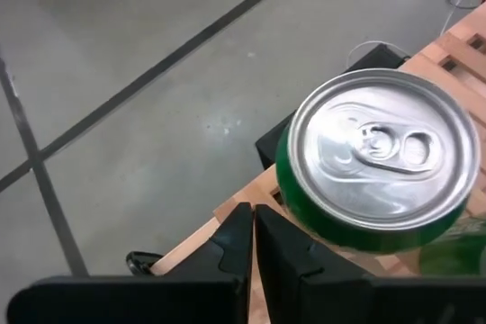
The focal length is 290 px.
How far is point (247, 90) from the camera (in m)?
1.40
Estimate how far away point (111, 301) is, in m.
0.04
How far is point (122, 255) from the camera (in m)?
1.29
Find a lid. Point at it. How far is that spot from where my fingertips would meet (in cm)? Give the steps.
Where the fingertips would meet: pixel (253, 215), depth: about 11.0 cm
Lid: pixel (384, 147), depth: about 9.0 cm
Forward = object depth - fingertip depth = 9.0 - 11.0 = -2.0 cm
Right of the fingertips: about 3.9 cm
Down from the fingertips: about -2.5 cm
Distance = sqrt(forward^2 + right^2 + down^2) = sqrt((-2.0)^2 + 3.9^2 + (-2.5)^2) = 5.0 cm
